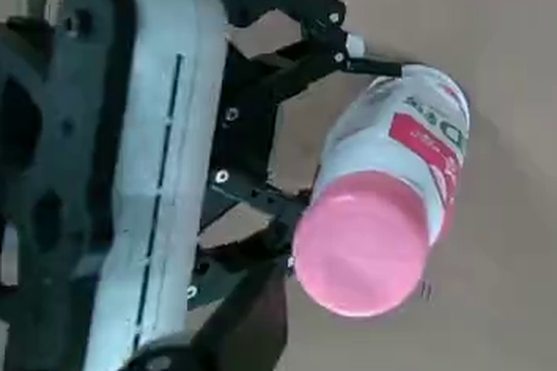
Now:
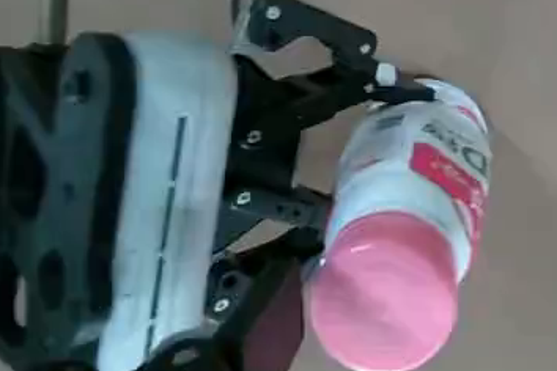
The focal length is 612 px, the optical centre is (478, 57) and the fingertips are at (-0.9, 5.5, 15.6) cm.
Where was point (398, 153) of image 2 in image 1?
[379, 122]
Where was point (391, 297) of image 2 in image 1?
[368, 244]
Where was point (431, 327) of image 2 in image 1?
[404, 273]
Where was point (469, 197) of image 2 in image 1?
[444, 164]
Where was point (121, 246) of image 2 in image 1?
[121, 181]
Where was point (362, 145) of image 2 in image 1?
[345, 123]
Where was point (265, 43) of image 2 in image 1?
[235, 19]
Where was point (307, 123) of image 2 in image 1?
[283, 96]
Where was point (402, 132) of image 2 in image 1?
[383, 105]
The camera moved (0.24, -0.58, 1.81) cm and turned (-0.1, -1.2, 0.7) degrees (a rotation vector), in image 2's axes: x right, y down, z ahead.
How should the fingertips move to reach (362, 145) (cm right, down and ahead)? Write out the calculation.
Match in image 1: (345, 123)
Lens distortion: small
Without the rotation = (345, 123) rotated by (0.1, 1.2, -0.7) degrees = (359, 123)
Shift in y = 123 - 145 = -22 px
Pixels from centre = 123 - 57 = 66 px
Depth = (focal length * move down - pixels from centre * move ahead) / shift = (612 * (-0.58) - 66 * 1.81) / (-22) = (-354.96 - 119.46) / (-22) = -474.42 / (-22) = 21.6 cm
Right of the camera = (x - centre x) * depth / focal length = (362 - 478) * 21.6 / 612 = -4.1 cm
Down from the camera = (y - centre y) * depth / focal length = (145 - 57) * 21.6 / 612 = 3.1 cm
From the fingertips = (right, down, depth) - fingertips = (-4.1, 3.1, 21.6) - (-0.9, 5.5, 15.6) = (-3.2, -2.4, 6.0) cm
Would closing now pinch that exact spot? no
